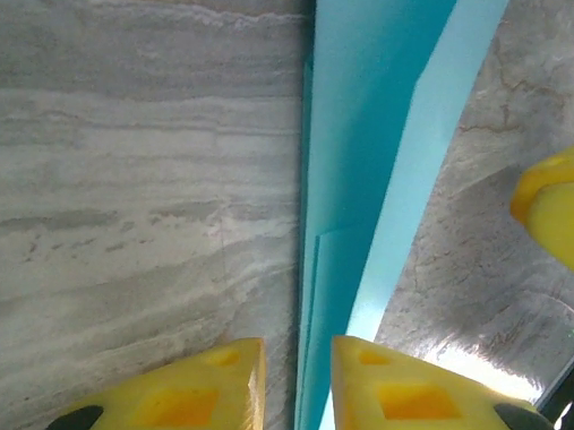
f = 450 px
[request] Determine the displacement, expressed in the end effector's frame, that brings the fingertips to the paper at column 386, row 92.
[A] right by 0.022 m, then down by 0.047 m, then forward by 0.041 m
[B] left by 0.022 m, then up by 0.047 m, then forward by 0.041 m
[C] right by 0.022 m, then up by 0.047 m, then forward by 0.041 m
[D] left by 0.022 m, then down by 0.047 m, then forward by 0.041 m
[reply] [C]
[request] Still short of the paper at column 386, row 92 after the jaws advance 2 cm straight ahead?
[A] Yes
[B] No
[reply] [A]
